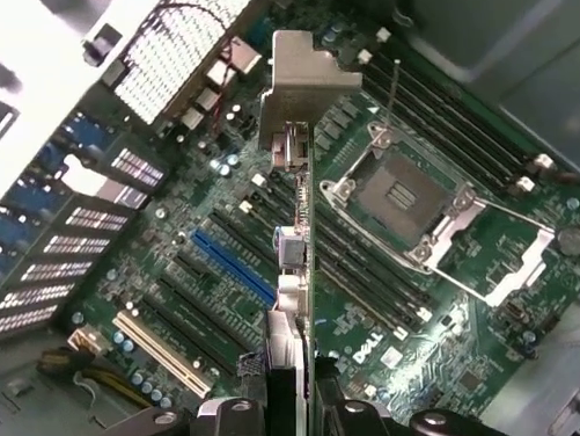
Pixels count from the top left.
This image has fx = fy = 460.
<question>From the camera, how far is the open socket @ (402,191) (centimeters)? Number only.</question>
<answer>33.6</answer>
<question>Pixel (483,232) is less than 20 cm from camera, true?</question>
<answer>no</answer>
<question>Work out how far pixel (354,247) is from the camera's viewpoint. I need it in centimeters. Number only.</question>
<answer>33.0</answer>
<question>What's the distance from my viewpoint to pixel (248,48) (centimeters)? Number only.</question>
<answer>31.4</answer>
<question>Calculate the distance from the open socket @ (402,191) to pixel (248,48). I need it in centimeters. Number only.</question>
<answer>14.8</answer>
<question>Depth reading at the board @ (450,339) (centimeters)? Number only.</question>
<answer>32.9</answer>
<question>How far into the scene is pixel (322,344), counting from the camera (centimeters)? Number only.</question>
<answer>32.8</answer>
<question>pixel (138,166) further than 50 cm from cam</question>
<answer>no</answer>
